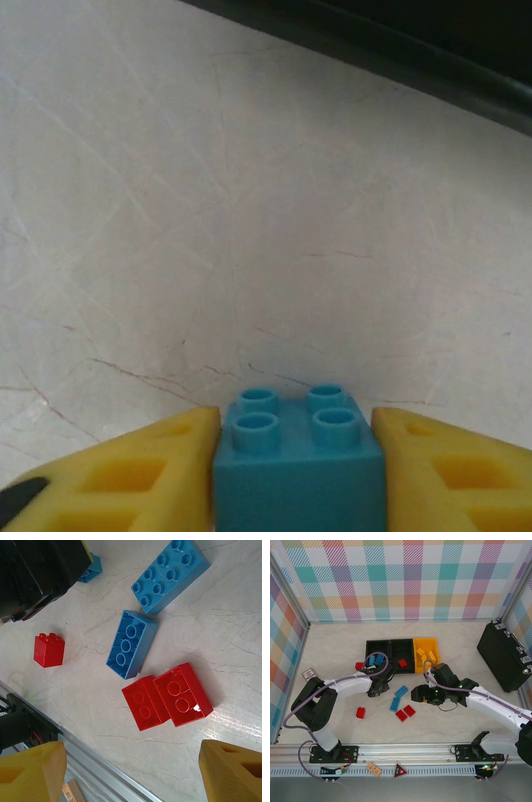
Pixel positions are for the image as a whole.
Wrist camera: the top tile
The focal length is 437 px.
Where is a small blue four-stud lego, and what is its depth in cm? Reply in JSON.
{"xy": [297, 438], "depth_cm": 8.5}
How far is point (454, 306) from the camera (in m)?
0.110
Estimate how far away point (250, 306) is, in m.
0.107
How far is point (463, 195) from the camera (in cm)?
10.8
